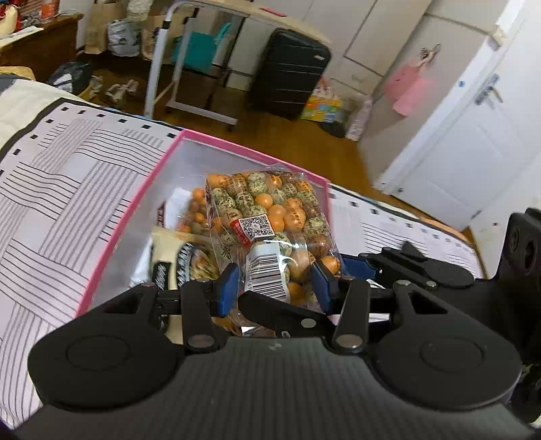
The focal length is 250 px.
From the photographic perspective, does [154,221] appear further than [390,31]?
No

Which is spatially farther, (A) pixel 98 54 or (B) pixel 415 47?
(B) pixel 415 47

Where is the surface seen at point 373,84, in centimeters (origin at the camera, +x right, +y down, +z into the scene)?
(71.5, -89.3, 155.7)

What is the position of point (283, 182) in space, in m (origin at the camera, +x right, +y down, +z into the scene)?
(0.008, -0.023, 0.215)

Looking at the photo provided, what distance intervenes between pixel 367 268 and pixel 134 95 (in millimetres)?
1385

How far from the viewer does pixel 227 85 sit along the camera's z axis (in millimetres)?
1533

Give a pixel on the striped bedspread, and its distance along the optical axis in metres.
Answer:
[61, 176], 0.282 metres

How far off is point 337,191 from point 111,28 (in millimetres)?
1423

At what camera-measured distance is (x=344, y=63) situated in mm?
1441

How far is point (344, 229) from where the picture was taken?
447mm

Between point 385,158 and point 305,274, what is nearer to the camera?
point 305,274

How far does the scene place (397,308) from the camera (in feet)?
0.25

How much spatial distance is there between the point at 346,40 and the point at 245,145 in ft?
3.19

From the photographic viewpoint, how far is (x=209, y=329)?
6.4 centimetres

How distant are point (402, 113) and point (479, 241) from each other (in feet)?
3.88

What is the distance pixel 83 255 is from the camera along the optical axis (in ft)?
0.78

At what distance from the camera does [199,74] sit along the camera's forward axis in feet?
3.94

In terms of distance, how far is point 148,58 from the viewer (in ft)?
3.54

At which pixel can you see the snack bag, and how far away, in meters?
(267, 216), 0.180 meters
